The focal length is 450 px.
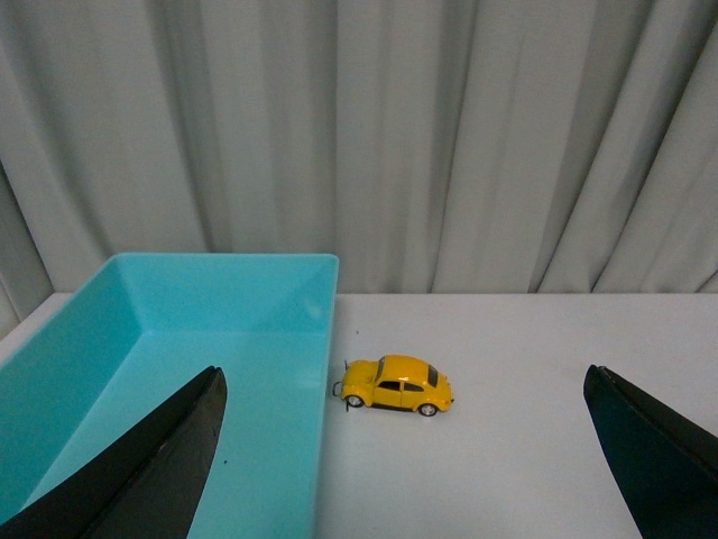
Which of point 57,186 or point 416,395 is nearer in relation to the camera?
point 416,395

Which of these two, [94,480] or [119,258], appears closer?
[94,480]

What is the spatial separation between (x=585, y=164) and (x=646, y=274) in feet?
0.65

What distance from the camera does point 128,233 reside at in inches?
21.49

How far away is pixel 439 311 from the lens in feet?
1.89

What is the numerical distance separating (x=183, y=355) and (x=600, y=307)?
0.53 metres

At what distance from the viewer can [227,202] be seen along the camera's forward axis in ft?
1.73

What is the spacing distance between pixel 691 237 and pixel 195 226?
0.61 meters

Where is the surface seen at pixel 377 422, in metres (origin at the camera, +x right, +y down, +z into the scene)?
(0.018, 0.139, 0.425)

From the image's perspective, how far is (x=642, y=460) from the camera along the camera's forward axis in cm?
8.3

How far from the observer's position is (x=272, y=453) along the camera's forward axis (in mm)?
389

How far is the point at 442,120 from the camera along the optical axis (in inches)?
18.86

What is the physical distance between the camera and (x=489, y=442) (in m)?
0.41

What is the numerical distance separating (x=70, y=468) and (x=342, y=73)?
0.43 m

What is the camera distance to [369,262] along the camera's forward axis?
577 mm

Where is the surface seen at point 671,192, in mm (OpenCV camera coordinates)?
(365, -97, 517)

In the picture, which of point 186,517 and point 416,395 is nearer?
point 186,517
